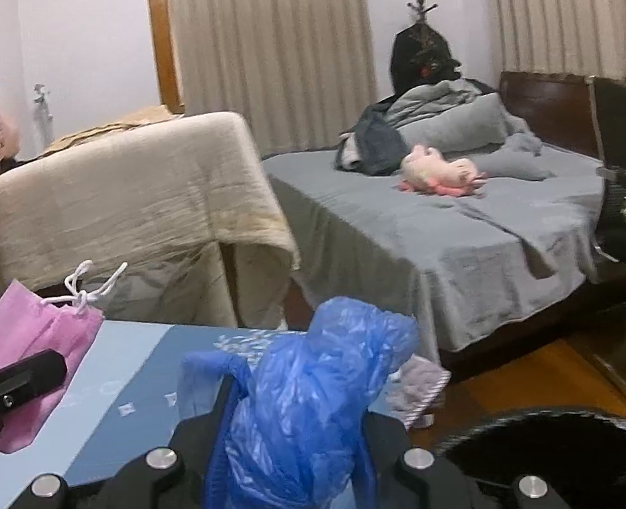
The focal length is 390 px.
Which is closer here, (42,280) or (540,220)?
(42,280)

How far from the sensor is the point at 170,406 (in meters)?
0.40

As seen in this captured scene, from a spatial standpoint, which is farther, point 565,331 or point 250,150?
point 565,331

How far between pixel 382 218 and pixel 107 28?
2.38m

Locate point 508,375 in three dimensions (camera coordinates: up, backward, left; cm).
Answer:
(-35.4, -103.9, -60.8)

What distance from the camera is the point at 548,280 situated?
100.3 centimetres

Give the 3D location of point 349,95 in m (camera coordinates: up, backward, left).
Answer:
(1.217, -2.771, -0.290)

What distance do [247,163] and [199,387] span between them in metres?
0.68

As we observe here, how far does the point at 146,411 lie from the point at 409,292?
625 mm

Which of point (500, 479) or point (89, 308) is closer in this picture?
point (89, 308)

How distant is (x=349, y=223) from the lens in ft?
3.78

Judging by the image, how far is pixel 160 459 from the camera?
7.0cm

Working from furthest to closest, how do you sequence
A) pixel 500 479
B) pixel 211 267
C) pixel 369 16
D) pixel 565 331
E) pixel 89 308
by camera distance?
pixel 369 16 → pixel 211 267 → pixel 565 331 → pixel 500 479 → pixel 89 308

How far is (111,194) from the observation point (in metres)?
0.70

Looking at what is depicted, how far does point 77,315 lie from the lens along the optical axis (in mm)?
160

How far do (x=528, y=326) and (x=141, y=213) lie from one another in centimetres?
111.3

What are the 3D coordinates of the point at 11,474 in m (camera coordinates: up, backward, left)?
(-0.238, -0.280, 0.339)

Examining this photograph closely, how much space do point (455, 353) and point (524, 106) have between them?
7.958 ft

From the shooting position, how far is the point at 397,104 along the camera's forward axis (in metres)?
1.80

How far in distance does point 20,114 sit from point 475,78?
11.516 feet

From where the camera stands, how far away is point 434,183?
1.21m

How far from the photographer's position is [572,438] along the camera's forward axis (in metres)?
0.29

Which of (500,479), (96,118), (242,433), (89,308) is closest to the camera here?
(242,433)
